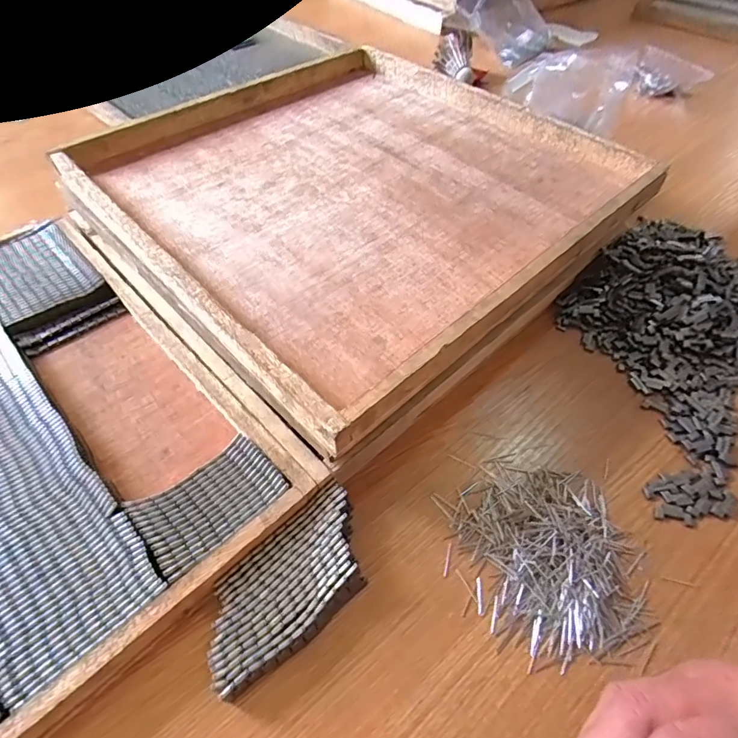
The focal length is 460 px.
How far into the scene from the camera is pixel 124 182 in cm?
41.8

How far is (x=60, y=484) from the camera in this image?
0.286 m

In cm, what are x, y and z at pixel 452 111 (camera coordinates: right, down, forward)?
(9.4, -28.9, 51.2)

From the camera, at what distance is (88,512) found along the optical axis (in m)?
0.275

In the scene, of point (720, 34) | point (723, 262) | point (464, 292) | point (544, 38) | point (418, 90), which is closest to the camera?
point (464, 292)

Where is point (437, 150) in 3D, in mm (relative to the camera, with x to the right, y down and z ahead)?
(70, -220, 461)

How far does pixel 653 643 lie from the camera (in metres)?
0.257

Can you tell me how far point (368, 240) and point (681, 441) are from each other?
0.919ft

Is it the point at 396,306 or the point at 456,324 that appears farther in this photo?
the point at 396,306

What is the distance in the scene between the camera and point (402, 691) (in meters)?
0.243

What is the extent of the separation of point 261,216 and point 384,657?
33.4 centimetres

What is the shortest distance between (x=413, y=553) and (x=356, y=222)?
26.3cm

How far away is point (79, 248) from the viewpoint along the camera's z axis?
16.58 inches

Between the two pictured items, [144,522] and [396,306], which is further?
[396,306]

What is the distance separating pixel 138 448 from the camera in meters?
0.321

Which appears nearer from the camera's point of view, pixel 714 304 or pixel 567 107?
pixel 714 304

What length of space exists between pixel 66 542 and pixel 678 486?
15.29 inches

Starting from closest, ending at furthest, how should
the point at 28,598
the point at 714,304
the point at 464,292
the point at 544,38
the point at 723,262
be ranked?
the point at 28,598 < the point at 464,292 < the point at 714,304 < the point at 723,262 < the point at 544,38

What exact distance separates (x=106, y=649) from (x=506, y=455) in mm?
263

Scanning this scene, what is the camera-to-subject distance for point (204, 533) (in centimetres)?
26.7

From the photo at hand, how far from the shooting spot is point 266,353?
0.271 meters

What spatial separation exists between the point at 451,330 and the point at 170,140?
37.7 centimetres

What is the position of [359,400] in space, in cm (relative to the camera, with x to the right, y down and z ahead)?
(-0.5, 1.7, 25.3)
